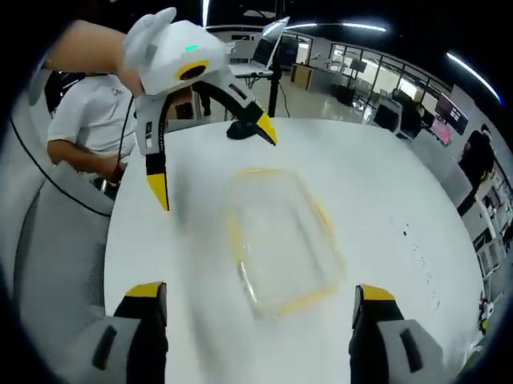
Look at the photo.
Find the real distance, not the image one, between point [187, 223] and point [391, 267]. Answer: 36.7 centimetres.
Between point [168, 72] and point [171, 248], which is further from where the shot was taken? Answer: Point [171, 248].
Point [231, 320] from point [308, 80], distance? Answer: 510.4 centimetres.
Please determine how far apart point [316, 68] and point [171, 248] are. Answer: 516.8 centimetres.
Checking: how far is point [187, 223] from my camera right now? Answer: 25.5 centimetres.
what is distance of point [316, 68] to the camera Answer: 329.5 centimetres.
Looking at this photo, what's the depth of point [391, 267]? Answer: 21.7 centimetres.
